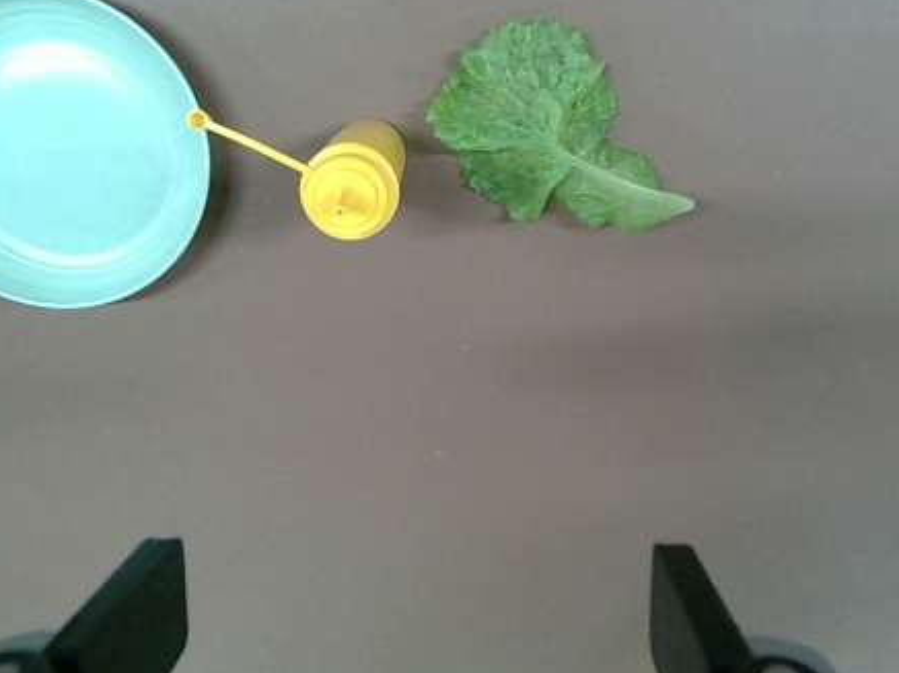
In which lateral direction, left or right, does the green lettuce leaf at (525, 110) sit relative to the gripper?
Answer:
Aligning the TCP with the green lettuce leaf at (525, 110) requires a shift to the right.
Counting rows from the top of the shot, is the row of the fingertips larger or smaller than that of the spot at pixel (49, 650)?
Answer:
The row number is smaller for the fingertips.
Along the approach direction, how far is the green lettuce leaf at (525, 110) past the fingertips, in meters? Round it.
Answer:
The remaining forward travel before the fingers are even with the green lettuce leaf at (525, 110) is 0.35 m.
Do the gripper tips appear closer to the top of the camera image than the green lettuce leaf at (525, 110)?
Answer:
No.
